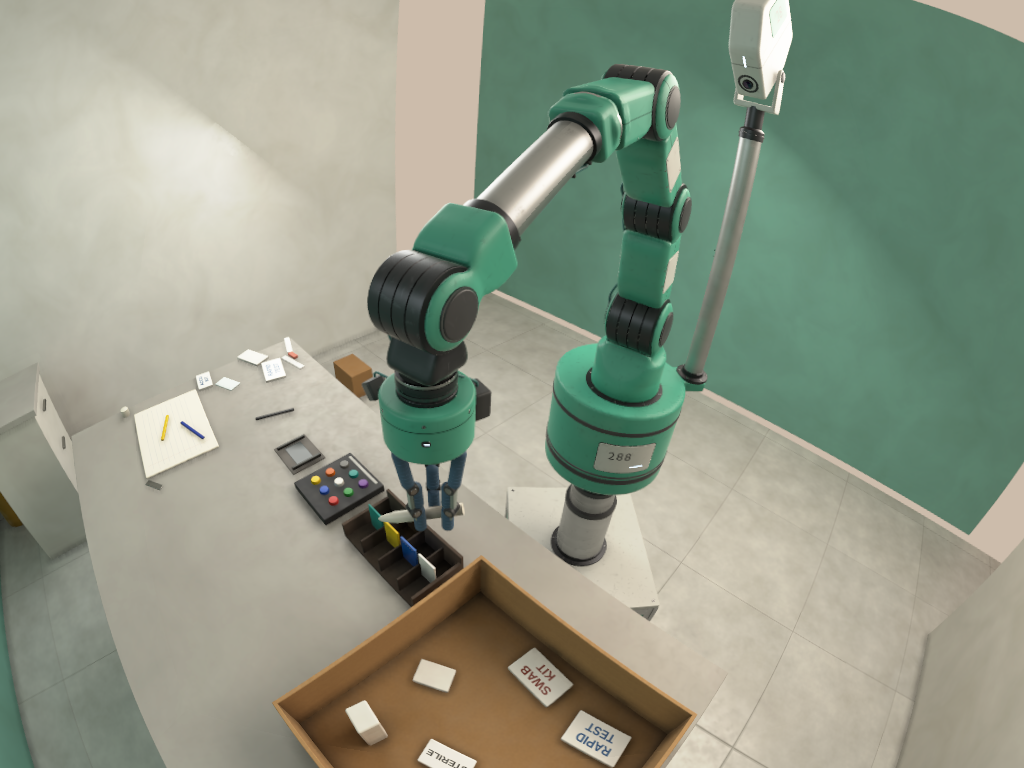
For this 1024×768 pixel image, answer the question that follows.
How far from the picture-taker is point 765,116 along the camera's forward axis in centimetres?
206.8

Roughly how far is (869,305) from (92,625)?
4.024 metres

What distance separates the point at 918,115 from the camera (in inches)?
58.39

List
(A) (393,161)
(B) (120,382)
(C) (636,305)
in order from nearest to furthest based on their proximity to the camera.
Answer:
1. (C) (636,305)
2. (B) (120,382)
3. (A) (393,161)

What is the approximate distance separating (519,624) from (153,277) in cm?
242.6

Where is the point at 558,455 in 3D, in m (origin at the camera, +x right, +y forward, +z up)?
(0.121, 1.233, -0.185)

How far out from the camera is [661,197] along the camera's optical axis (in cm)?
78.9

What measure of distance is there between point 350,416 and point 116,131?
6.195 ft

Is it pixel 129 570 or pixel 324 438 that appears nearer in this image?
pixel 129 570

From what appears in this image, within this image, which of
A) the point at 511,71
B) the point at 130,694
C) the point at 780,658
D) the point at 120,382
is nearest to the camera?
the point at 130,694

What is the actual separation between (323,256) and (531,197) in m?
2.668

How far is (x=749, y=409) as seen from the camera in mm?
2855

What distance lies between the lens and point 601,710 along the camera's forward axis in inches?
28.89

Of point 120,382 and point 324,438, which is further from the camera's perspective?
point 120,382

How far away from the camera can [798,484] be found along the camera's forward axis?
7.597 ft

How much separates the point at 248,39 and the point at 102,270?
1.383 meters

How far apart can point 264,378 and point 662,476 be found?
1.889 m

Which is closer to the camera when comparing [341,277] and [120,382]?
[120,382]

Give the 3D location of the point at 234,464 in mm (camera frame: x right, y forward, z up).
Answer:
(-775, 1177, -225)

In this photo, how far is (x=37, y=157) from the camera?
4.047 feet

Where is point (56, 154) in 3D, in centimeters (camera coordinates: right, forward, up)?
(-208.5, 130.6, 105.1)

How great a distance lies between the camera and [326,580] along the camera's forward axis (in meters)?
0.931

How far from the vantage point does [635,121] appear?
561 mm
